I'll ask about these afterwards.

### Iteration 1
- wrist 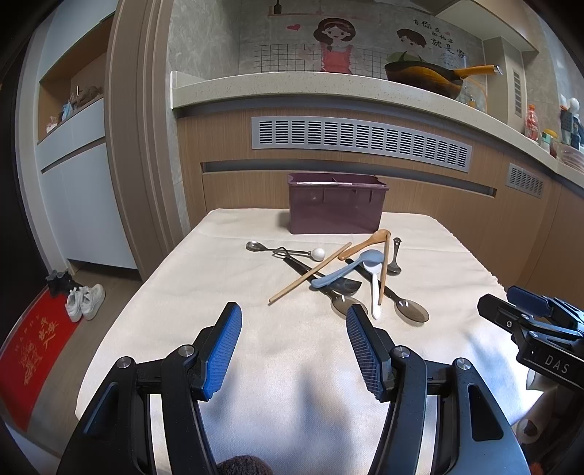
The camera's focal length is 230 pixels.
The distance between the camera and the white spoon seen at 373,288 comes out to 28.9 cm.
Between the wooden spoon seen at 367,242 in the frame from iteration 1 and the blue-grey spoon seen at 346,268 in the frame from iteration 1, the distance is 10.2 cm.

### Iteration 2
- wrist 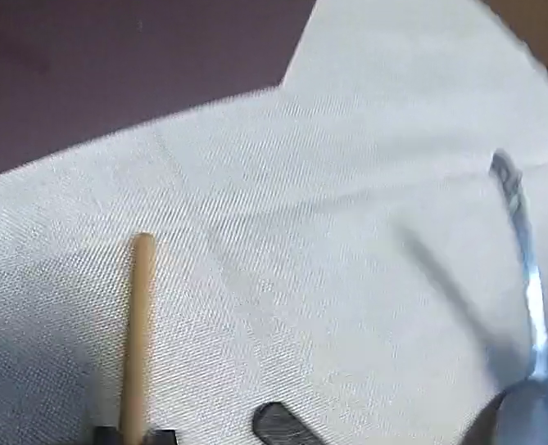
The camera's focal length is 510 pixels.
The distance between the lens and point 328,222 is 16.0 cm.
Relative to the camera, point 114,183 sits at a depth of 14.4 cm.
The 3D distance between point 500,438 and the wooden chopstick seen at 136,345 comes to 11.7 cm.

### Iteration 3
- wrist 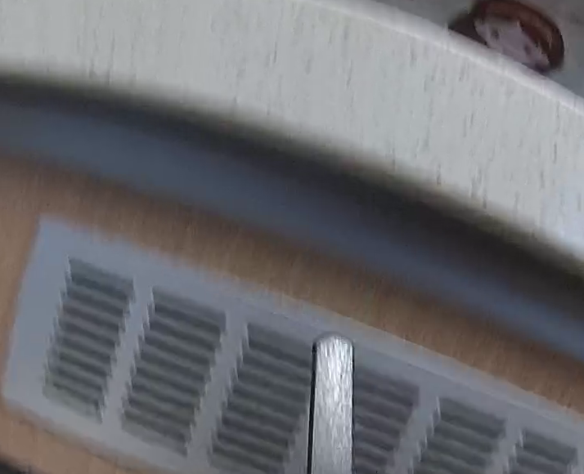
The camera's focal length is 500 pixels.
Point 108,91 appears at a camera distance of 16.5 cm.
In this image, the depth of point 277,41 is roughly 15.8 cm.
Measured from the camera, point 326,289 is 17.6 cm away.
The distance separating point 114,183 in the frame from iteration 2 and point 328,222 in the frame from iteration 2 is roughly 6.7 cm.
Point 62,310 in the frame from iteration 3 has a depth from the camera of 18.0 cm.
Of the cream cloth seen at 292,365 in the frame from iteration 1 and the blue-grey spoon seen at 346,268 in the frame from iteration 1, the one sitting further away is the blue-grey spoon.
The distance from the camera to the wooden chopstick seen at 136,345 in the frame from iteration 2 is 12.0 cm.
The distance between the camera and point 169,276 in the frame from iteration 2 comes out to 13.4 cm.
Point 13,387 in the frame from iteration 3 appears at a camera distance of 18.0 cm.
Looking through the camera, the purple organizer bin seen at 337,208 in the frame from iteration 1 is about 40.3 cm away.
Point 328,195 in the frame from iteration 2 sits 16.6 cm from the camera.
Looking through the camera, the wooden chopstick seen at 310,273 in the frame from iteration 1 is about 31.6 cm away.
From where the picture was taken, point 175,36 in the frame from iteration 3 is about 16.0 cm away.
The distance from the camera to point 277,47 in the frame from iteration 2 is 16.5 cm.
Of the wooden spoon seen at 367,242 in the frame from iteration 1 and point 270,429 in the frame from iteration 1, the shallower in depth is point 270,429 in the frame from iteration 1.
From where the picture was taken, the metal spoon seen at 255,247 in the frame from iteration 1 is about 38.4 cm away.
